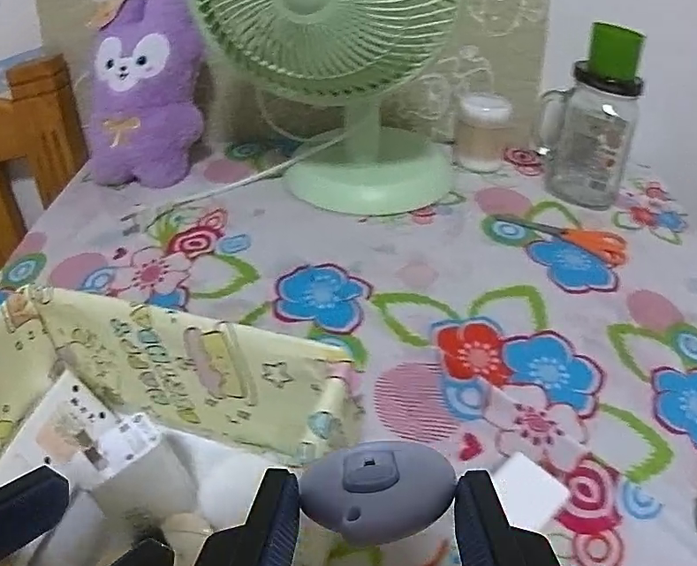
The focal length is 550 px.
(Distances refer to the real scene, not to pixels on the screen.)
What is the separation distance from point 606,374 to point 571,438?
71mm

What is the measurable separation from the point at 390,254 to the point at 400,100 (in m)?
0.251

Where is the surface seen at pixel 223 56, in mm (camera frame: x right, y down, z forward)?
(-105, -192, 420)

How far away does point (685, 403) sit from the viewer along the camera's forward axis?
0.315m

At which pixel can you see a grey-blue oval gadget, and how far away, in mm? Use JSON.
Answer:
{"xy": [378, 492], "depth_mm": 113}

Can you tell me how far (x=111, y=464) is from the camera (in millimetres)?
220

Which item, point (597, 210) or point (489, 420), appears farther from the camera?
point (597, 210)

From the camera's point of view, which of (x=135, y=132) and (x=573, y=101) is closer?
(x=573, y=101)

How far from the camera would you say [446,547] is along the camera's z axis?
249mm

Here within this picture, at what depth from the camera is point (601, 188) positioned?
49.5cm

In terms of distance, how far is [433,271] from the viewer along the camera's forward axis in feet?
1.406

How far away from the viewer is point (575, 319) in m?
0.382

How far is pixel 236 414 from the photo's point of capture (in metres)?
0.262

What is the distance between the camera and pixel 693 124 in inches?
23.07

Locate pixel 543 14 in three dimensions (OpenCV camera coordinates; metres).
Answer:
(0.211, -0.307, 0.530)

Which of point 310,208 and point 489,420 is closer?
point 489,420

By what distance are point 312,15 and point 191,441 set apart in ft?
0.953

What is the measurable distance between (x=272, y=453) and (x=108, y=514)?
91mm
